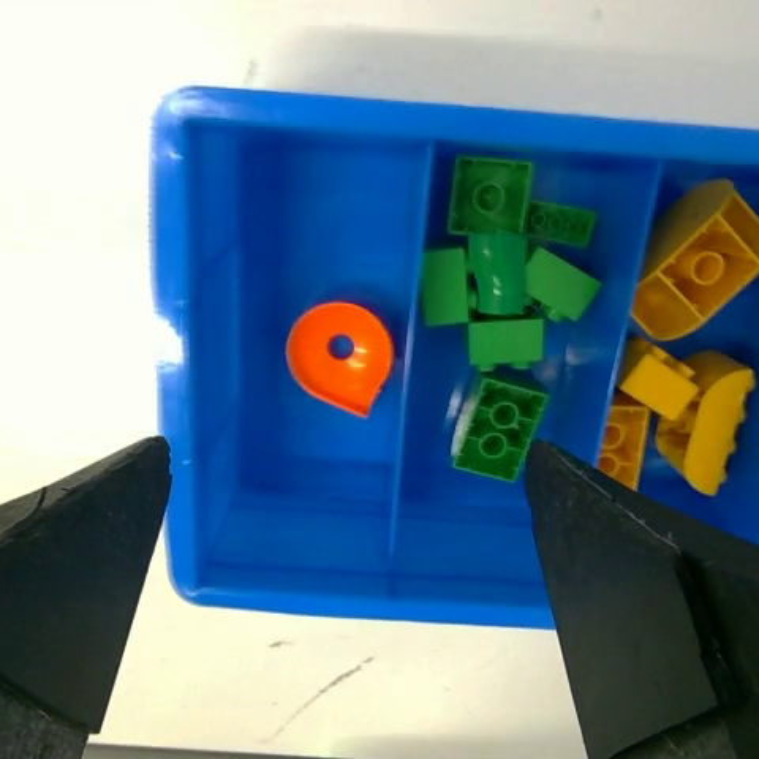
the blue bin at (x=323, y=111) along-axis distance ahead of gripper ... 11 centimeters
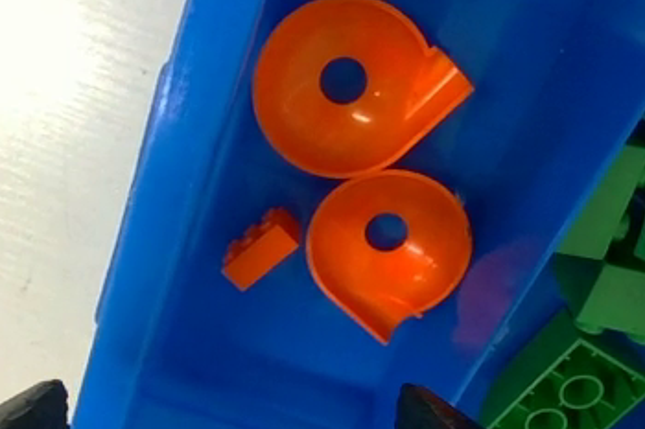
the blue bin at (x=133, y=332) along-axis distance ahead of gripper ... 2 centimeters
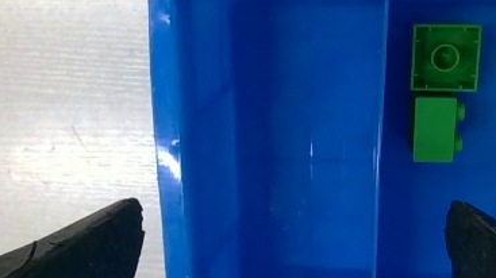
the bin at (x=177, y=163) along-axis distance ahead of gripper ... 5 centimeters
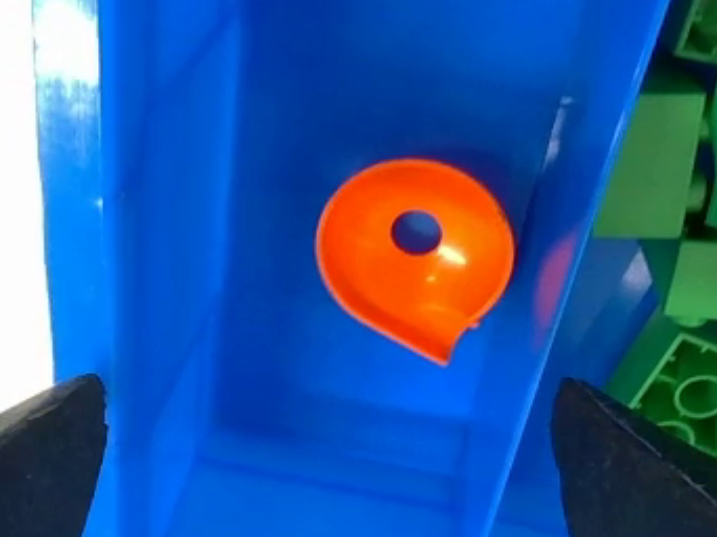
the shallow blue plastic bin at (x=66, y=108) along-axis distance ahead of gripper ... 2 centimeters
